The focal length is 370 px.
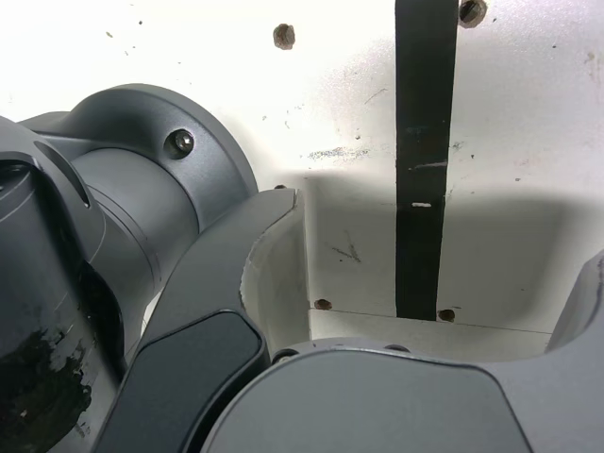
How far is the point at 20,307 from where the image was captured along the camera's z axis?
0.088 m

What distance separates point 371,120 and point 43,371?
0.440ft

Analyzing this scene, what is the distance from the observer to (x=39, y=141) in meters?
0.098

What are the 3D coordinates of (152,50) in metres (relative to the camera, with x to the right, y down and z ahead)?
(-0.061, -0.074, 0.153)

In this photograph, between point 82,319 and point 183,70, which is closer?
point 82,319

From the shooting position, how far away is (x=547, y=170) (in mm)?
138

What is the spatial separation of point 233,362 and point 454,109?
4.70 inches

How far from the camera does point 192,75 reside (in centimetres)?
15.4

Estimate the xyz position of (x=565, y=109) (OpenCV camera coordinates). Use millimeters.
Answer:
(92, -41, 126)

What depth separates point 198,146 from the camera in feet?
0.512

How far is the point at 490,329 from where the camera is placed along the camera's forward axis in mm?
185

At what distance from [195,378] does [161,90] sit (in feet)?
0.441

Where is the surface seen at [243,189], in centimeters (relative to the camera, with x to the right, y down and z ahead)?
(-2.5, -1.7, 16.7)

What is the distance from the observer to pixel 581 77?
120 millimetres

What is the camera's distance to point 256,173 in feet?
0.563

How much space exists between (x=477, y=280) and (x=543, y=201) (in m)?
0.047

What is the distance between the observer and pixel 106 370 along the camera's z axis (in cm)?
11.9

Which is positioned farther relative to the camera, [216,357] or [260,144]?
[260,144]

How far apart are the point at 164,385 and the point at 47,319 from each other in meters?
0.054

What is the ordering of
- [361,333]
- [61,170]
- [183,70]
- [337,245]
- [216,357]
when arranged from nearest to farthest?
[216,357]
[61,170]
[183,70]
[337,245]
[361,333]

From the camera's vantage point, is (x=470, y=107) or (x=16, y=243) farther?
(x=470, y=107)

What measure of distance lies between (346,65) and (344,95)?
11 mm

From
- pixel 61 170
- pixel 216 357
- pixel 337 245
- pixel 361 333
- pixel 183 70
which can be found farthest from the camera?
pixel 361 333
